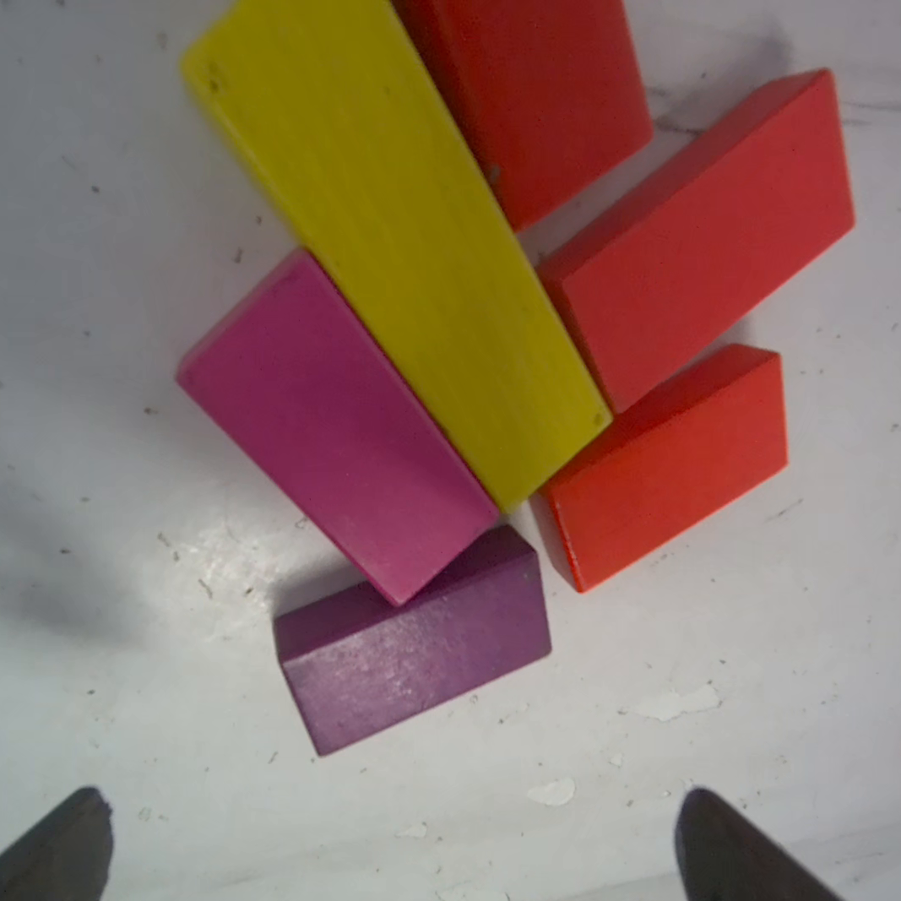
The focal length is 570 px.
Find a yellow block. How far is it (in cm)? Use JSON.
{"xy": [314, 86], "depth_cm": 8.0}
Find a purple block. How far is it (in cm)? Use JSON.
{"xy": [376, 663], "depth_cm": 12.1}
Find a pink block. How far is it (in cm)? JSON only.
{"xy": [291, 377], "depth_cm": 9.3}
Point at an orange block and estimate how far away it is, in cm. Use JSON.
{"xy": [697, 445], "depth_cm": 12.4}
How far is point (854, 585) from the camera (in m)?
0.184
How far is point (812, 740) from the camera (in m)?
0.212
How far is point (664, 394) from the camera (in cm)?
12.5
